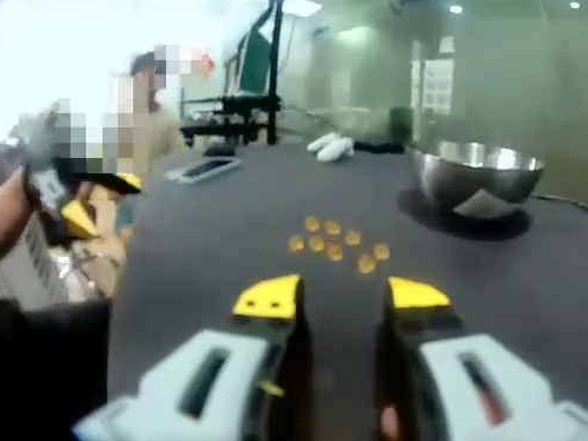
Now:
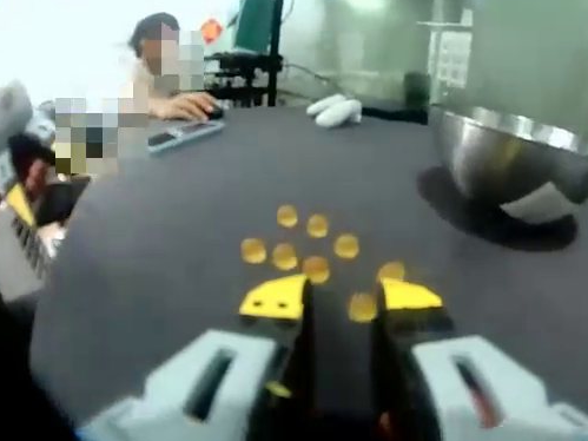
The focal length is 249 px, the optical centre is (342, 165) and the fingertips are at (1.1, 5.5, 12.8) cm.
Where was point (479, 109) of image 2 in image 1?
[442, 142]
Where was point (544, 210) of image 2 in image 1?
[486, 209]
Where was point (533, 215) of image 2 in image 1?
[478, 212]
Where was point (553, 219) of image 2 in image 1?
[500, 215]
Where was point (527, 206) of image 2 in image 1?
[471, 207]
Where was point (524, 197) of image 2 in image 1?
[466, 201]
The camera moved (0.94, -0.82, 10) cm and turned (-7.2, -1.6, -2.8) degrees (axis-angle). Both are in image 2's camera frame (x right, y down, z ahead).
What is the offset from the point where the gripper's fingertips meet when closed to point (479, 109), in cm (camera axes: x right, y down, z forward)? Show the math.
In image 1: (442, 142)
Lens distortion: too large to triangulate
Depth by eye ≈ 27.6 cm
Right of the camera ≈ 17.3 cm
Down from the camera ≈ -7.1 cm
Offset = (right, down, depth) - fingertips = (17.3, -7.1, 27.6) - (1.1, 5.5, 12.8) = (16.2, -12.6, 14.8) cm
If I closed now, would that point be between the fingertips? no
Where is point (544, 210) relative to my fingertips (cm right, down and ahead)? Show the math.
In image 1: (486, 209)
Lens distortion: too large to triangulate
Depth by eye ≈ 13.9 cm
Right of the camera ≈ 15.2 cm
Down from the camera ≈ 3.4 cm
Offset = (right, down, depth) - fingertips = (15.2, 3.4, 13.9) - (1.1, 5.5, 12.8) = (14.1, -2.1, 1.1) cm
If I closed now, would that point be between the fingertips? no
